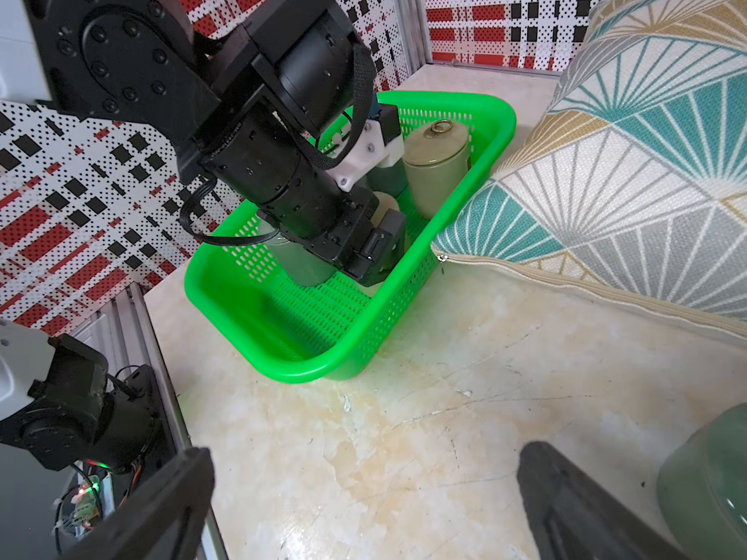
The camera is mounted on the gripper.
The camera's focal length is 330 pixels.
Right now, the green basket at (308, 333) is 31.2cm from the gripper tips.
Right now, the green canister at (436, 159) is 33.4cm from the gripper tips.
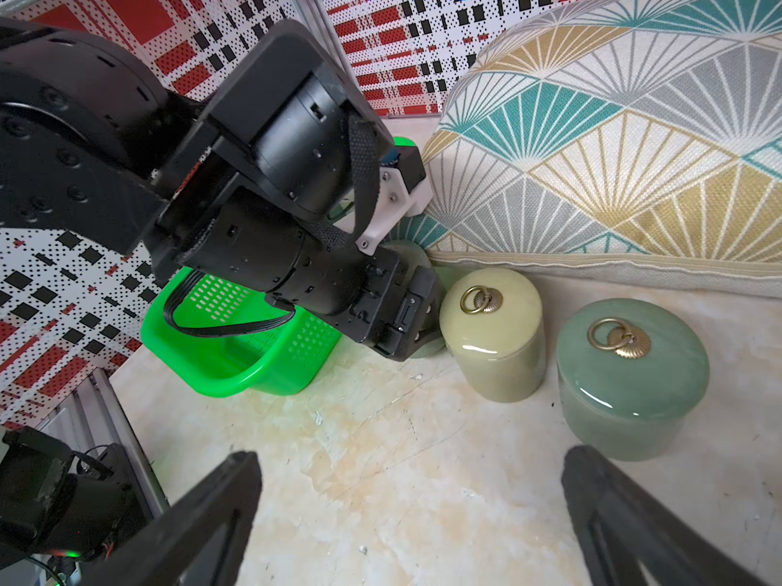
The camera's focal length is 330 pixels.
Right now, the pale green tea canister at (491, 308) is 16.9cm from the gripper tips.
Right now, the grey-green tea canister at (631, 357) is 16.7cm from the gripper tips.
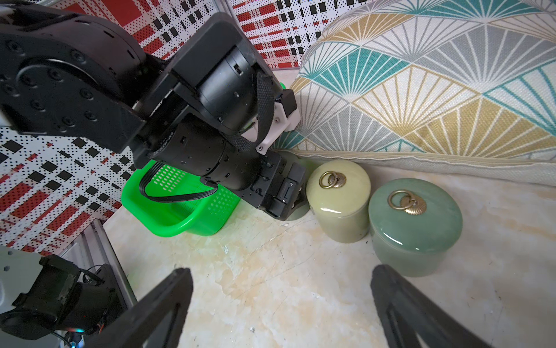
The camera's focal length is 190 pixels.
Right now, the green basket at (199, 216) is 23.7cm from the gripper tips.
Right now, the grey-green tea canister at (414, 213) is 16.4cm from the gripper tips.
